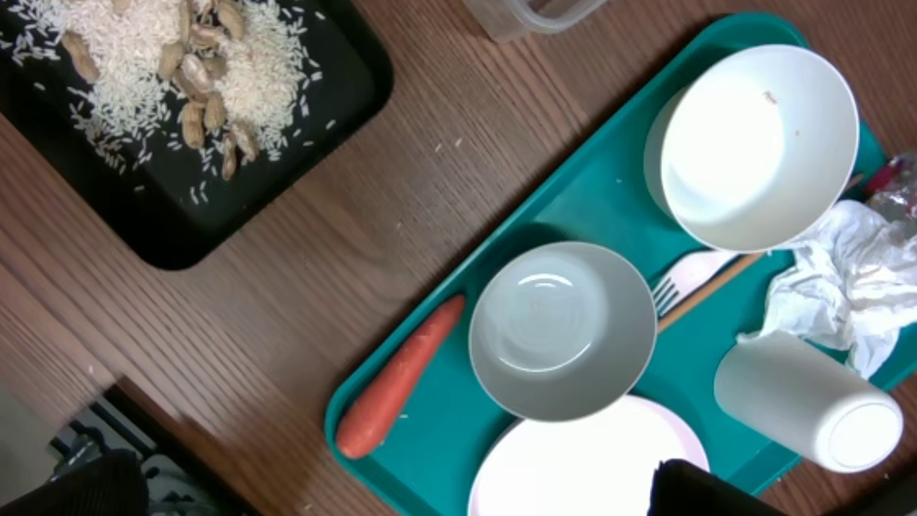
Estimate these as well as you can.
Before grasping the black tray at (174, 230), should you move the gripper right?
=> no
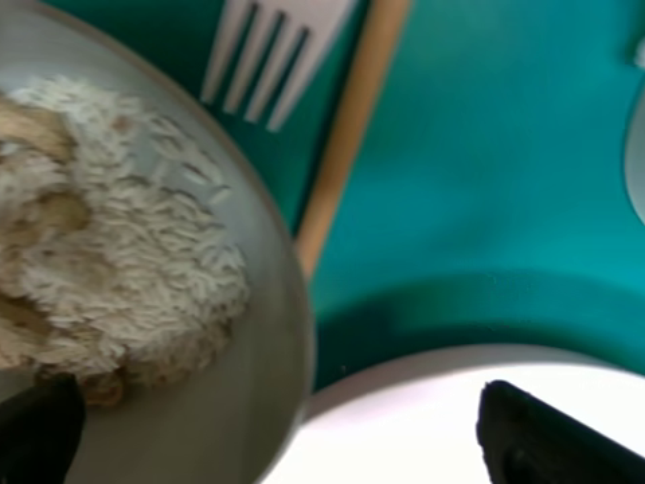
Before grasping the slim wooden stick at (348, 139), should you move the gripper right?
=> yes
